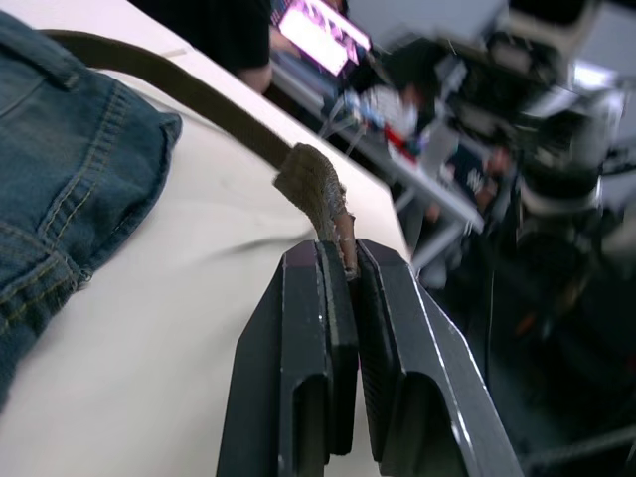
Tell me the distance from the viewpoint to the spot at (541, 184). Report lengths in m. about 0.293 meters
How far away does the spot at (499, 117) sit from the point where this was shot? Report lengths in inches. about 8.6 inches
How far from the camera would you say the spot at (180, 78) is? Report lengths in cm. about 32.6 centimeters
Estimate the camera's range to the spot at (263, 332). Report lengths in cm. about 6.6 centimeters
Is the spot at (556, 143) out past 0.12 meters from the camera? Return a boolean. true
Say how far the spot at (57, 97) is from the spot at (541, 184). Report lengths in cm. about 33.2 centimeters
